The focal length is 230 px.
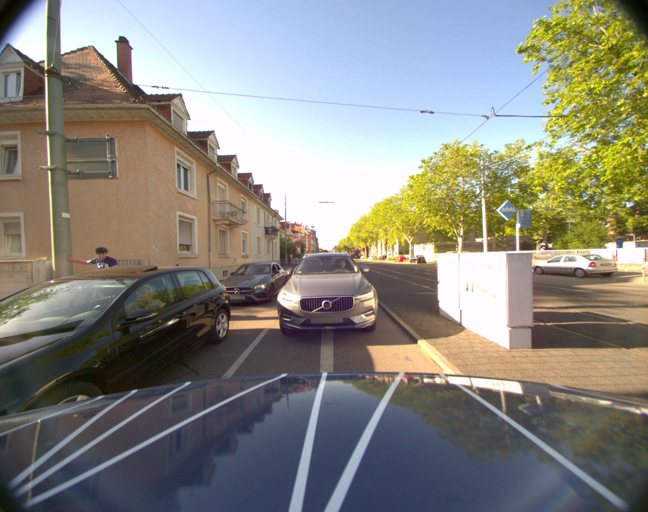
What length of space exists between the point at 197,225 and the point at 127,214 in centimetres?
367

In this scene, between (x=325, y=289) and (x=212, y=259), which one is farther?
(x=212, y=259)

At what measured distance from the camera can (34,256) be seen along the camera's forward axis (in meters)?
9.25

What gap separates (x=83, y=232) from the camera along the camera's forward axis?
912 cm

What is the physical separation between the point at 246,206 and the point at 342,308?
19.5 metres

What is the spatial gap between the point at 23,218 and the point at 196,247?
6231 mm

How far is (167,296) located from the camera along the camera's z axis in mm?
3209

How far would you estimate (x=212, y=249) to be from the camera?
47.3 feet

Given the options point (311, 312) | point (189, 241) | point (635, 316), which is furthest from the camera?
point (189, 241)

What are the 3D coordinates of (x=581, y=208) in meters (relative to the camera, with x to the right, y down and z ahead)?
(41.40, -8.00, 36.71)

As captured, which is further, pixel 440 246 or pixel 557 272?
pixel 440 246

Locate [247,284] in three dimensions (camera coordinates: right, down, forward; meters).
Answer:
(-2.63, 0.88, 7.69)

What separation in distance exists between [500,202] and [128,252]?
33408 mm

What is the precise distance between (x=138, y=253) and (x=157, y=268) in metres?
0.91

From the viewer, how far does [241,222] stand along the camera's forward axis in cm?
1644

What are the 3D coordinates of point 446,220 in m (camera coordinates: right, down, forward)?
(18.62, -5.93, 35.05)

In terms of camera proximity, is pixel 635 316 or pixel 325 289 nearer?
pixel 325 289

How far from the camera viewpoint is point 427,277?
47.9ft

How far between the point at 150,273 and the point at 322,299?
8.99 m

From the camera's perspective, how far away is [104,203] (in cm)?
920

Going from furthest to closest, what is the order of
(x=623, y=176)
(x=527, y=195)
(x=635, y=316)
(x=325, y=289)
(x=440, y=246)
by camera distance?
(x=440, y=246)
(x=527, y=195)
(x=623, y=176)
(x=635, y=316)
(x=325, y=289)

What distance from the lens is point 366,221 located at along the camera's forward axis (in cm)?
7525

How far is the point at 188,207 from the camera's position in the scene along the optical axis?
11940mm
